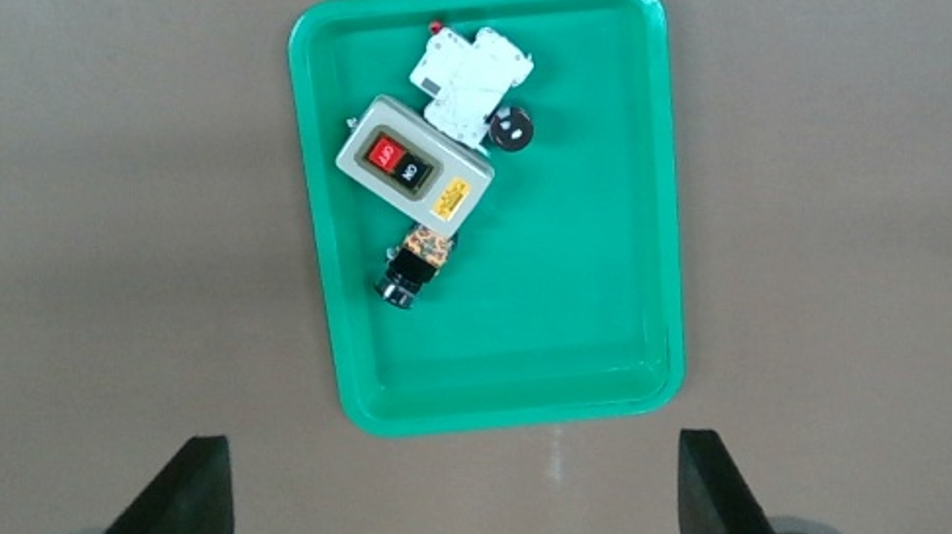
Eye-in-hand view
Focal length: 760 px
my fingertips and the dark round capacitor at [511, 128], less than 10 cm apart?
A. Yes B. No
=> B.
